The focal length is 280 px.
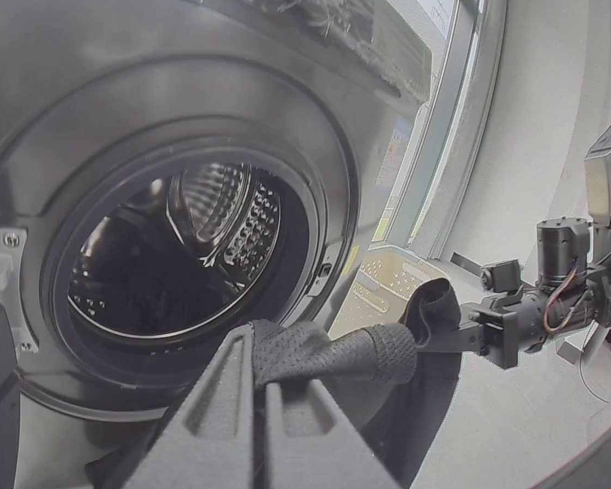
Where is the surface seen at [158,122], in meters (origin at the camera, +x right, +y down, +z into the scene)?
(-0.107, -0.087, 0.176)

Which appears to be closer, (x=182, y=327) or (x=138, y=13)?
(x=138, y=13)

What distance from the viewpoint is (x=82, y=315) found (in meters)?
0.275

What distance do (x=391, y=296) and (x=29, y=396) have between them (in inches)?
28.53

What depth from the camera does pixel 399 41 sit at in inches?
11.77

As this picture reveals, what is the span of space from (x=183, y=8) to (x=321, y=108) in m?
0.168

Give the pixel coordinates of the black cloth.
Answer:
[341,349]

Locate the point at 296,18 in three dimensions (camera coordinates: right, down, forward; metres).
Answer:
(0.000, -0.185, 0.189)

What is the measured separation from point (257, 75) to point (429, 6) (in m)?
1.853

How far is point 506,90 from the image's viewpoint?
175.7 cm

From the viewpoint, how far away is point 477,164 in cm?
203.3

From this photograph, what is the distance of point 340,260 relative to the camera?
1.473 feet

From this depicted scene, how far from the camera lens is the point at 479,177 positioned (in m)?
2.046

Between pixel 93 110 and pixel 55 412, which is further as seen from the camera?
pixel 55 412

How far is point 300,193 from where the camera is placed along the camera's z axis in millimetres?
314

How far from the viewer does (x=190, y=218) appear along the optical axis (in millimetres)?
563

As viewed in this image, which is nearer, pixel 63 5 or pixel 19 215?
pixel 63 5

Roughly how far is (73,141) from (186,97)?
0.089 meters
